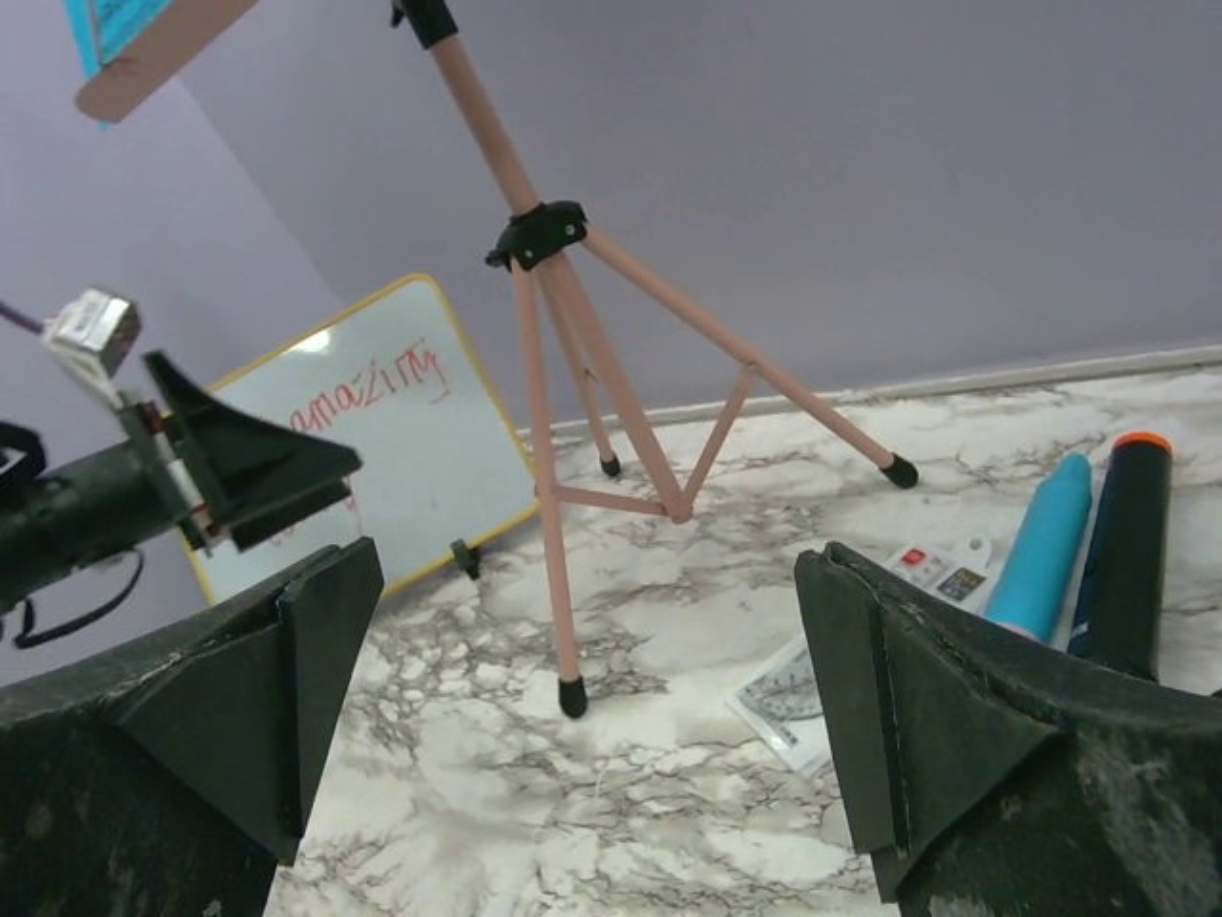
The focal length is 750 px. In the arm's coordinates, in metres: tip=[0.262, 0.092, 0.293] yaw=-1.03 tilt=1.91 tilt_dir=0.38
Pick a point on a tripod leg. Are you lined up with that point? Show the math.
Tripod leg: at (575, 702)
Spot straight below the gripper: below the image
Offset right in the image ≈ -0.143 m
Offset up in the image ≈ 0.251 m
Image right, in the arm's axes = (cos(yaw), sin(yaw)) = (cos(-1.03), sin(-1.03)) = (0.515, -0.857)
Image up, in the arm's axes = (-sin(yaw), cos(yaw)) = (0.857, 0.515)
Move = offset right × image right + offset up × image up = -0.143 × (0.515, -0.857) + 0.251 × (0.857, 0.515) = (0.141, 0.252) m
Target = tip + move = (0.262, 0.092) + (0.141, 0.252) = (0.403, 0.344) m
Length of the move = √(0.141² + 0.252²) = 0.289 m
Lined up (within 0.02 m)? 0.289 ≥ 0.02, so no
